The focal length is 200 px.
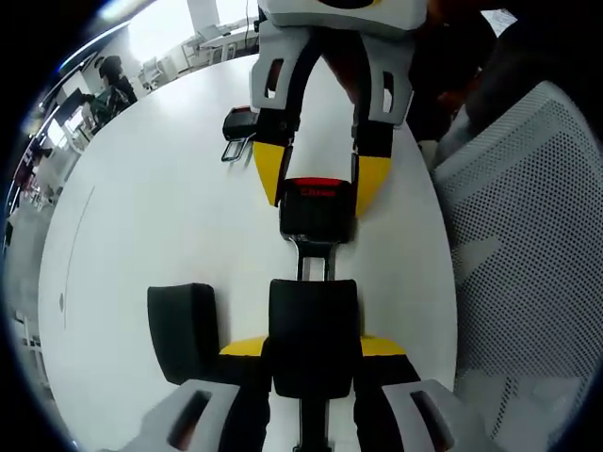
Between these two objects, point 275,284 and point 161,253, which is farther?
point 161,253

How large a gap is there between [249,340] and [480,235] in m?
0.19

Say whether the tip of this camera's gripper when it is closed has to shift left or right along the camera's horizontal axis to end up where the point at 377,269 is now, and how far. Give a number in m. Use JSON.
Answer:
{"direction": "right", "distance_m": 0.044}

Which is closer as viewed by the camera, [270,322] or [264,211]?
[270,322]

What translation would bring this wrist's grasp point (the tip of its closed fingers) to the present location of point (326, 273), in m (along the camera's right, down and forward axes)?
(0.007, -0.034, 0.021)

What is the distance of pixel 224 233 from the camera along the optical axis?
151 mm

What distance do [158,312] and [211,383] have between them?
3.32 inches

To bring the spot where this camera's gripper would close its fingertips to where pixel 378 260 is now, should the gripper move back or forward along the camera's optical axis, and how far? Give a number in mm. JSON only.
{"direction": "forward", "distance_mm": 25}

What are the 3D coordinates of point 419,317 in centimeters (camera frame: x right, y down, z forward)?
(8.0, 5.8, 12.4)

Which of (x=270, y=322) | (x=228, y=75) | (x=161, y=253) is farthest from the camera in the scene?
(x=228, y=75)

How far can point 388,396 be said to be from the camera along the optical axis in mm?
46

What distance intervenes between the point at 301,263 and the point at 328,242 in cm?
2.3

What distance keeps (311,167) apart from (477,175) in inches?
6.09

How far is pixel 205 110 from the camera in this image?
22.4 cm

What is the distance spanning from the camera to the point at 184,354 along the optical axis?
0.310ft

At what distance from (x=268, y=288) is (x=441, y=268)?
136mm

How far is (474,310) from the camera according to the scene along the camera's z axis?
0.406ft

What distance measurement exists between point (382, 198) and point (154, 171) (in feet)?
0.87

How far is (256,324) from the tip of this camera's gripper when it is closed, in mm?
43

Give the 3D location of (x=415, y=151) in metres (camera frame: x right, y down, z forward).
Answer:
(0.112, -0.095, 0.180)

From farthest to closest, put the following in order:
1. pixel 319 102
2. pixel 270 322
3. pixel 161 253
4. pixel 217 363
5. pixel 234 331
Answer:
pixel 319 102 → pixel 161 253 → pixel 234 331 → pixel 270 322 → pixel 217 363

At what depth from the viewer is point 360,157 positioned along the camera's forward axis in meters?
0.11

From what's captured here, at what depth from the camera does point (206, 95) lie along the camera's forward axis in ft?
0.81

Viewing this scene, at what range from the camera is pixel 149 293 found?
0.10m

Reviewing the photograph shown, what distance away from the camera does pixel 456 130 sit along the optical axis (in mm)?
148

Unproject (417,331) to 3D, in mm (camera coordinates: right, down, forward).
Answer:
(78, 69, 120)
